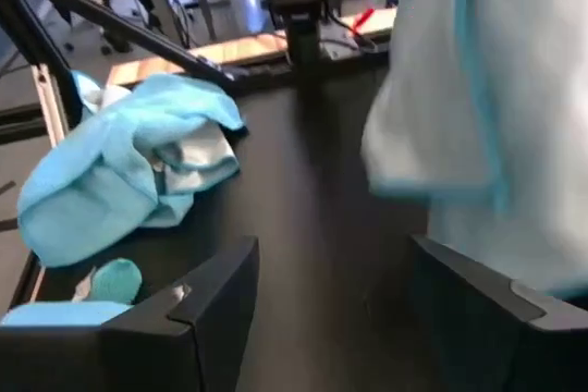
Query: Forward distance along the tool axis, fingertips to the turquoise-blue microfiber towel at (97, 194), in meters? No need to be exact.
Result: around 0.27 meters
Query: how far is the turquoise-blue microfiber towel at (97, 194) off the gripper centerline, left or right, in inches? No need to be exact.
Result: left 10 inches
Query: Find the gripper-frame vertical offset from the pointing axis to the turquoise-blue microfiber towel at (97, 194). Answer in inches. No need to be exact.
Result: down 3 inches
